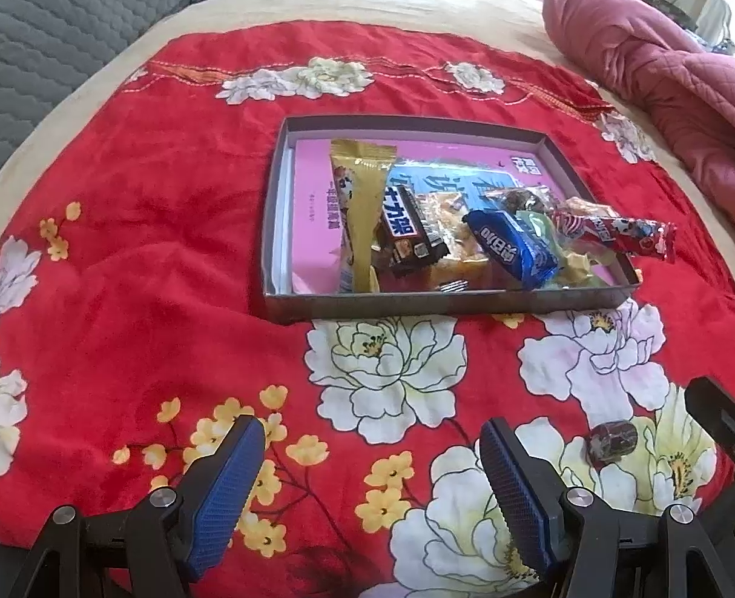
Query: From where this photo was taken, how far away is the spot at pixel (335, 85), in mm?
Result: 434mm
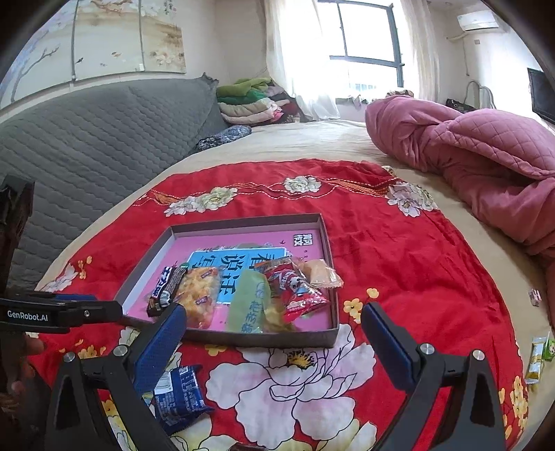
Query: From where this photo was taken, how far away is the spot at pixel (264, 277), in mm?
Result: 232mm
